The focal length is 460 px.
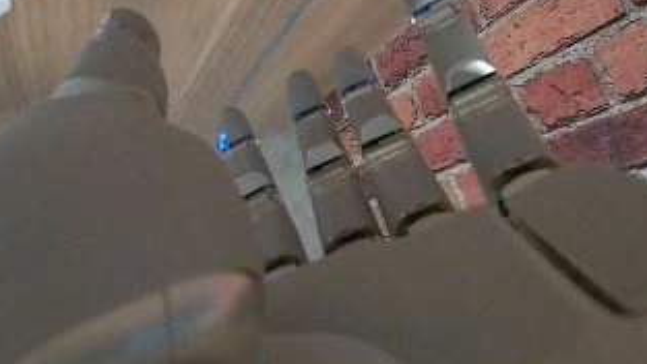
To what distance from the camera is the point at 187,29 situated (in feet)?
1.131

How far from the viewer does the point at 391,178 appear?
11.9 centimetres

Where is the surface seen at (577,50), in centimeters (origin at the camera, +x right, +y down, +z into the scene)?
(27.3, -13.2, 50.2)

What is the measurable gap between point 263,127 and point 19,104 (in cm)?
52.1

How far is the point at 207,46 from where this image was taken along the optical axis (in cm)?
39.1

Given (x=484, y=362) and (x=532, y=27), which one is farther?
(x=532, y=27)

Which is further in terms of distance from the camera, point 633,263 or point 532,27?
point 532,27

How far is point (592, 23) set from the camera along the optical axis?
479 mm

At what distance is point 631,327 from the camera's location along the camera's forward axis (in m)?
0.057

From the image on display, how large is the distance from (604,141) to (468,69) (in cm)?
49.2

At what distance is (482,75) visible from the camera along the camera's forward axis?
10.7cm

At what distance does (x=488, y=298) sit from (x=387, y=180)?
2.25 inches

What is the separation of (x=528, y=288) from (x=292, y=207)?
2.961 feet

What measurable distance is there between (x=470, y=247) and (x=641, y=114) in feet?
1.687

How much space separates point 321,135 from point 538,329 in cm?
9.1

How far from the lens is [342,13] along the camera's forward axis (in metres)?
0.479

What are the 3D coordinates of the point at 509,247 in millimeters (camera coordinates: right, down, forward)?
(26, 8, 68)

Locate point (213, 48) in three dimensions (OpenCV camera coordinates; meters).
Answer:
(-0.099, -0.111, 0.401)

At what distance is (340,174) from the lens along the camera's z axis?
13.1cm

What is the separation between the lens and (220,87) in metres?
0.509
